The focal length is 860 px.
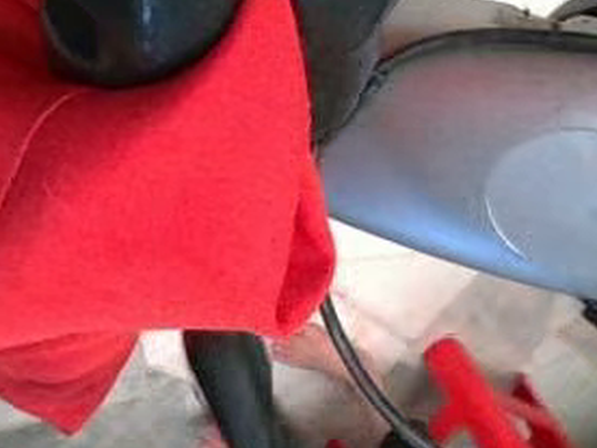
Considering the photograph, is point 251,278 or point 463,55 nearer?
point 251,278

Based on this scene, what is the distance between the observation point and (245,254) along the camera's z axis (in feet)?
0.243

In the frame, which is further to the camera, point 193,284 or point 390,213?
point 390,213

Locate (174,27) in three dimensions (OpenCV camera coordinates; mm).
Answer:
(-9, -15, 64)

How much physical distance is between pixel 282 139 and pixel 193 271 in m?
0.016

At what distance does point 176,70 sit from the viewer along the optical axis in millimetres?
69

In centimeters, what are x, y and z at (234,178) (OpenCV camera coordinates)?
(-0.5, -0.4, 7.1)

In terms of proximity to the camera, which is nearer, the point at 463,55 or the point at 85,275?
the point at 85,275

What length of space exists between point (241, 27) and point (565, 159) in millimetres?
204

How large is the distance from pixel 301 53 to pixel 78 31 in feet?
0.062

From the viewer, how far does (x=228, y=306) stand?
0.078 m

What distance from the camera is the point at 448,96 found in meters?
0.259

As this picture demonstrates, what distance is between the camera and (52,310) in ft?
0.291

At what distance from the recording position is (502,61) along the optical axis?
253mm

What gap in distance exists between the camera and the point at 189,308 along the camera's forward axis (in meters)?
0.081

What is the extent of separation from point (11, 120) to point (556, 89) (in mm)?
197

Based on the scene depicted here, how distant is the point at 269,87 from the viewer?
6.7cm

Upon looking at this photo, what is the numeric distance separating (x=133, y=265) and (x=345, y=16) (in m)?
0.030

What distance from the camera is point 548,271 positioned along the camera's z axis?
0.279 m

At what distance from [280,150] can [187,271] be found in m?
0.015

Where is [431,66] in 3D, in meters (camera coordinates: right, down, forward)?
(0.039, -0.047, 0.260)
